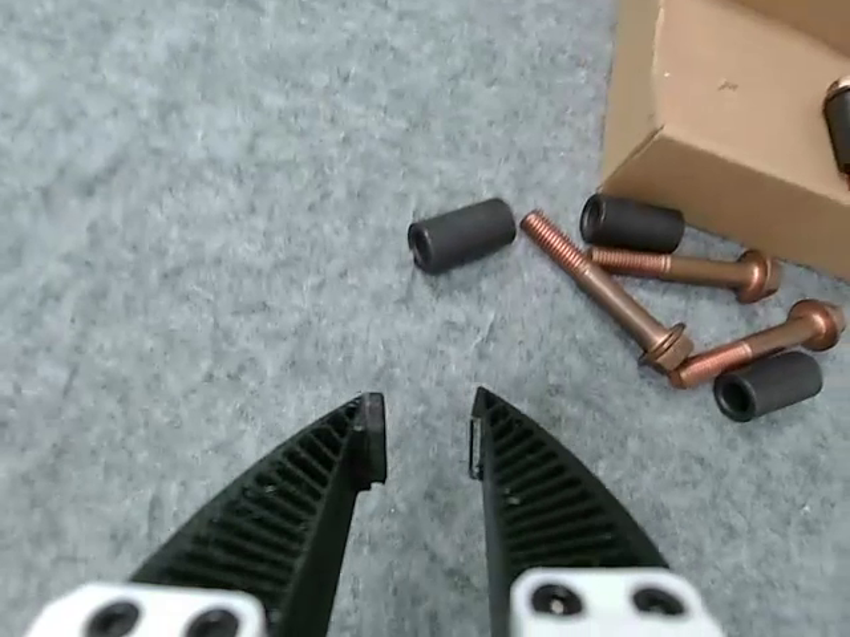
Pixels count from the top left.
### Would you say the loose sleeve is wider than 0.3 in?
yes

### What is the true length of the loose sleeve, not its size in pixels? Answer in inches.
around 1.5 in

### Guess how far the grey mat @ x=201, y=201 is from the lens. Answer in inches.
around 8.6 in

